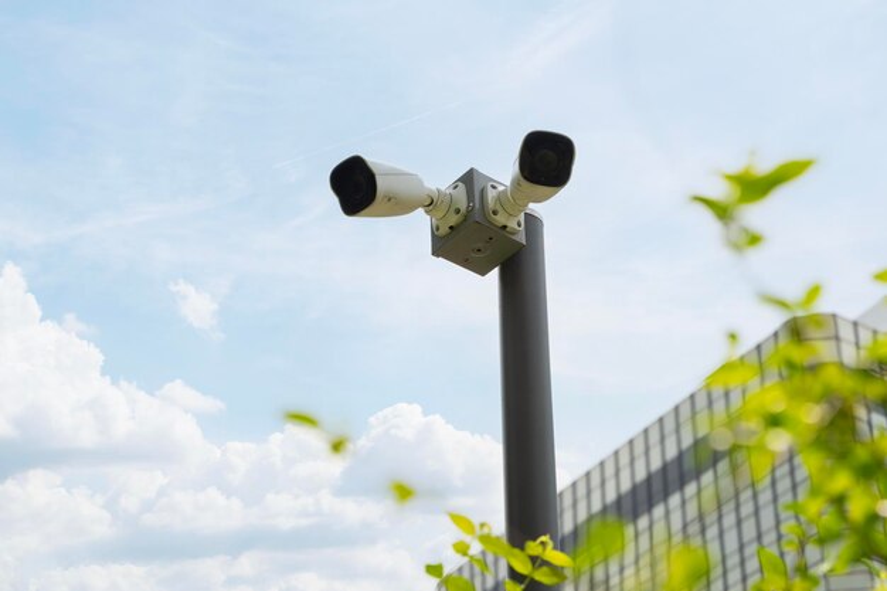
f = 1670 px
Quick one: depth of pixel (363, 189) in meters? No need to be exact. Pixel (363, 189) sits about 2.6 metres away.
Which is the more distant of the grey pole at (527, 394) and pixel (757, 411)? The grey pole at (527, 394), I'd say.
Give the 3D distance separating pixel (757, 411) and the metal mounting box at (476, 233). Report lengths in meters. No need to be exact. Approximately 1.2 metres.
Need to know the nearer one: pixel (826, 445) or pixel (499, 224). Pixel (826, 445) is the nearer one.
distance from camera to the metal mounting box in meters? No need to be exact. The camera is 2.6 metres from the metal mounting box.
